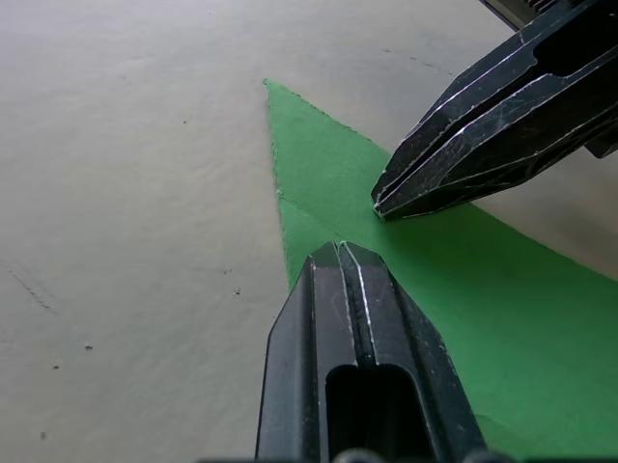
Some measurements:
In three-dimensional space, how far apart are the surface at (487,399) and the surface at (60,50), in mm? 172 millimeters
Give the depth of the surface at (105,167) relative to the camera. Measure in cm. 10.9 centimeters
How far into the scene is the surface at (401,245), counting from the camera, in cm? 10.6 centimeters
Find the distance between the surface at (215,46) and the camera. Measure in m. 0.148 meters
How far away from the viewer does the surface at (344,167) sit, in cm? 11.9 centimeters
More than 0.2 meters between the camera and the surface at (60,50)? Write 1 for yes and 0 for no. 0
